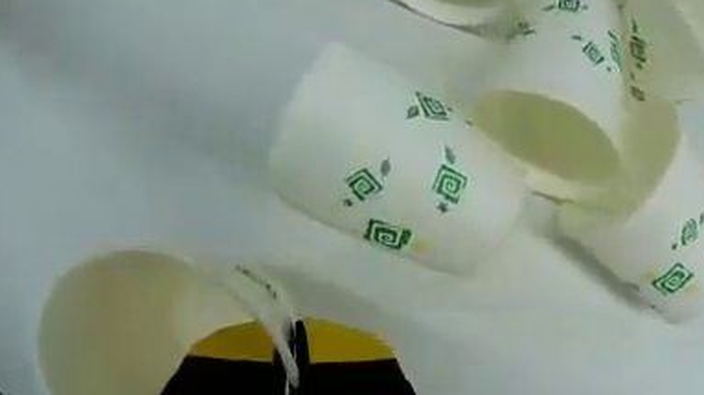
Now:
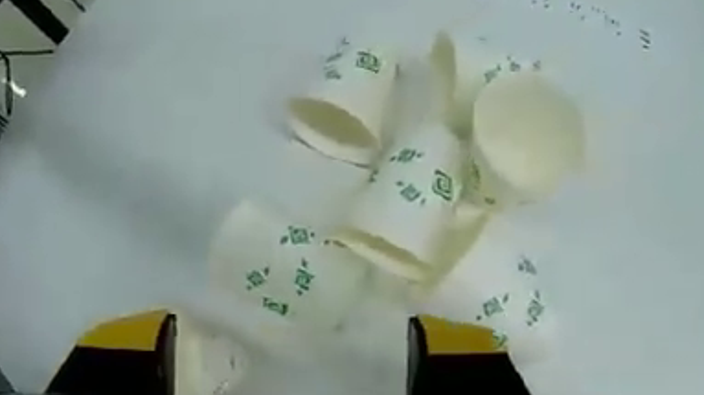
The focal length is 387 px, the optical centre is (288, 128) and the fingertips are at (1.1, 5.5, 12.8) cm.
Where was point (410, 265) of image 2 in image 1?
[580, 170]
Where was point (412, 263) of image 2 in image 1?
[590, 164]
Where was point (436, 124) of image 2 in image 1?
out of view
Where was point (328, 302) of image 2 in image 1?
[477, 228]
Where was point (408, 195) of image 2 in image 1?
[592, 56]
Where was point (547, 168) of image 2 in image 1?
out of view
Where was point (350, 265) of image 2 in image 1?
[503, 166]
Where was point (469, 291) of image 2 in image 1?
[672, 205]
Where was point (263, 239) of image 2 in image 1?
[374, 113]
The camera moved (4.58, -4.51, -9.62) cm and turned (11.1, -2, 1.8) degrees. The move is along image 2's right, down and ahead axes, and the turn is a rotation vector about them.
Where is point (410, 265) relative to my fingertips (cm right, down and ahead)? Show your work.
In image 1: (580, 170)
Lens distortion: too large to triangulate
Depth ~ 19.7 cm
Right of the camera ~ 6.8 cm
Down from the camera ~ 7.6 cm
Offset = (right, down, depth) - fingertips = (6.8, 7.6, 19.7) - (1.1, 5.5, 12.8) = (5.7, 2.1, 6.9) cm
If I closed now, would that point be between the fingertips? no
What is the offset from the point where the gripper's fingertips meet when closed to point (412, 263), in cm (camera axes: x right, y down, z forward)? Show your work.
In image 1: (590, 164)
Lens distortion: too large to triangulate
Depth ~ 19.4 cm
Right of the camera ~ 6.8 cm
Down from the camera ~ 7.4 cm
Offset = (right, down, depth) - fingertips = (6.8, 7.4, 19.4) - (1.1, 5.5, 12.8) = (5.7, 1.9, 6.6) cm
If I closed now, would that point be between the fingertips? no
